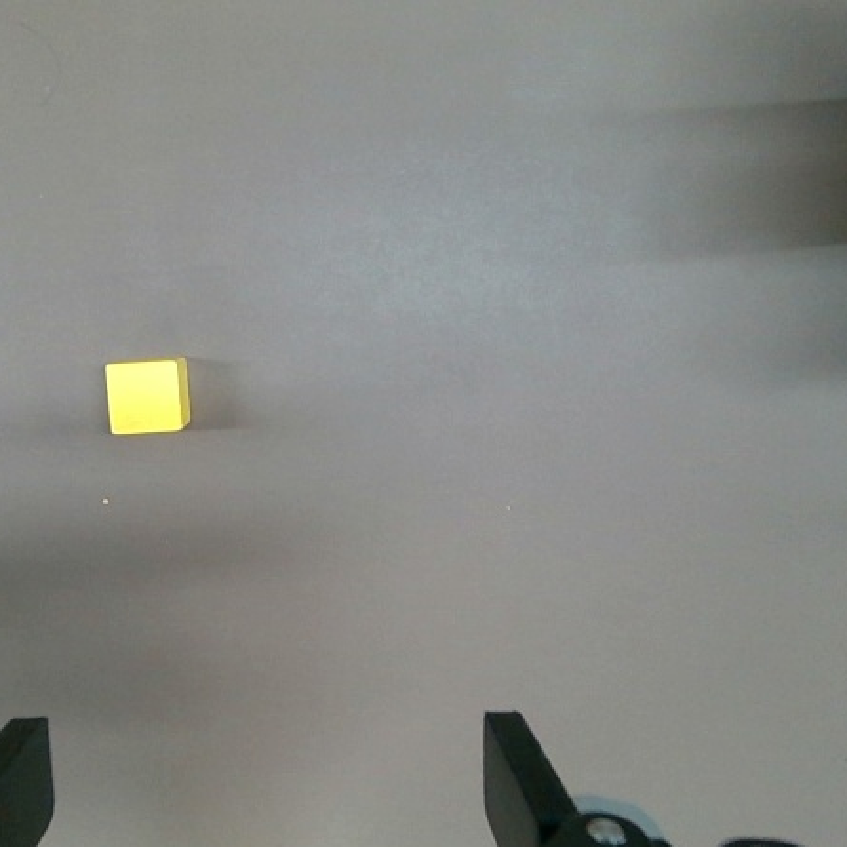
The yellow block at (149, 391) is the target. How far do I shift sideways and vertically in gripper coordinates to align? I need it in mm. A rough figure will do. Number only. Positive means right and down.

[-100, -67]

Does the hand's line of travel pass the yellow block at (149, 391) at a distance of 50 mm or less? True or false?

false

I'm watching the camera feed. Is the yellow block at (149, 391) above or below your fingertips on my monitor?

above

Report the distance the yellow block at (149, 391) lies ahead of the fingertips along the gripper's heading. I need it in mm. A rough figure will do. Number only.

348

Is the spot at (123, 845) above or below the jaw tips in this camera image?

below

